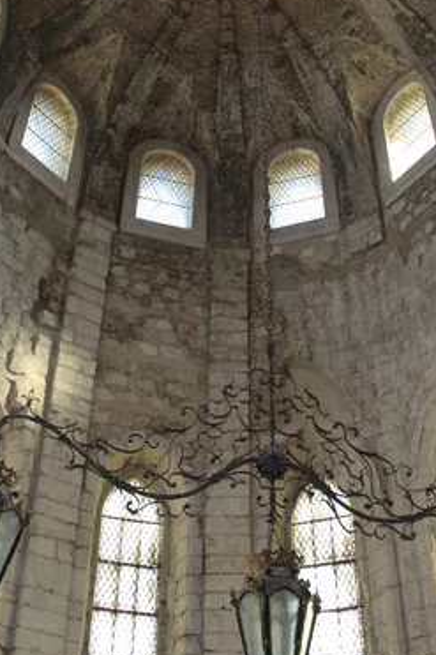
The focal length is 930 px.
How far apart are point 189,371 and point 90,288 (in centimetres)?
130

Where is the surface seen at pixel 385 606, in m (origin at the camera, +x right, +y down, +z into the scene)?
(1.37, 2.27, 7.56)

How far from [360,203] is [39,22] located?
396 cm

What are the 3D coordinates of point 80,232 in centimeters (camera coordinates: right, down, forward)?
(-143, -100, 973)

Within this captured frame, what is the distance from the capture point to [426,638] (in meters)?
7.19

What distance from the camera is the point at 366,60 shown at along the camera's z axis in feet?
34.6

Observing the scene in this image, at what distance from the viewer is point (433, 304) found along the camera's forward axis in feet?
28.7

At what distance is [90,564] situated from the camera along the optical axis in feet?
26.6

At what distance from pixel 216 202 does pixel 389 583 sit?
16.0ft

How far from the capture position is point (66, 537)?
25.8ft

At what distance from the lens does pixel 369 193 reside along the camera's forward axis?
33.3ft

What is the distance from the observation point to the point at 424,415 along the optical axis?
8242mm

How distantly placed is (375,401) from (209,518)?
6.21 ft

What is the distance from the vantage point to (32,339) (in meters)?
8.65

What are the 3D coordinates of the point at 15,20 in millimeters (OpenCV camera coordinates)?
(-2110, -3196, 9677)

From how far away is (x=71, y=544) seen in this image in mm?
7872

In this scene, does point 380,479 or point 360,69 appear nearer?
point 380,479

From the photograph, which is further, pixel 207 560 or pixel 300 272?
pixel 300 272

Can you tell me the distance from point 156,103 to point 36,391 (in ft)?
13.8

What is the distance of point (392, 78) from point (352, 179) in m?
1.27

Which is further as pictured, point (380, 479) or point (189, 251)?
point (189, 251)
